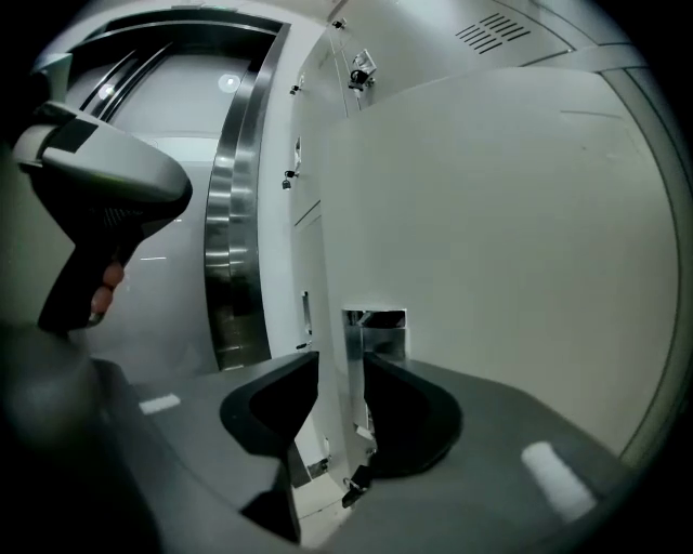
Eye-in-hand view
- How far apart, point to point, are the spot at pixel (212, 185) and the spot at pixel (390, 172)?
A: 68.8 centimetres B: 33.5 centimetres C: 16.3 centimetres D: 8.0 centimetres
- A: 68.8 centimetres
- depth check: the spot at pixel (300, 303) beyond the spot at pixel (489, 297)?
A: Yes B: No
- A: Yes
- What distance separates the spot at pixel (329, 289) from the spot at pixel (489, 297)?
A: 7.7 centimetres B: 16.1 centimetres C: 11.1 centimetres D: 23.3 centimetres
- D: 23.3 centimetres
